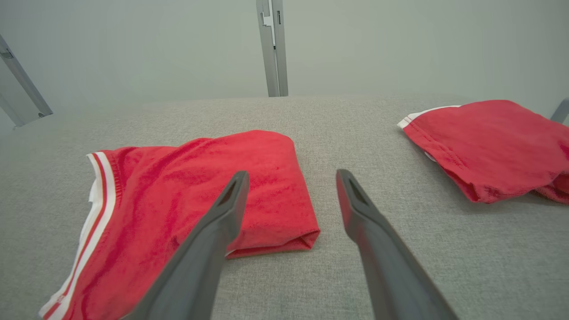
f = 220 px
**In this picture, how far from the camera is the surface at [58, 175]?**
It's about 0.283 m away.

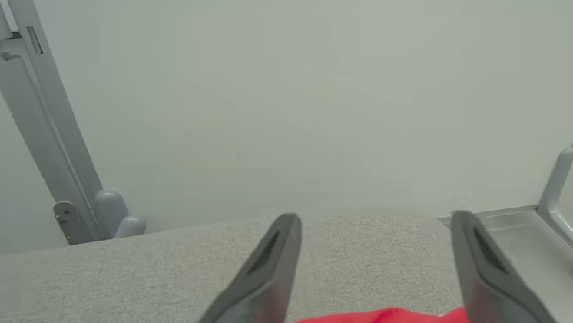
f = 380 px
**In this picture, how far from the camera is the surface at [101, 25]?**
It's about 0.500 m away.

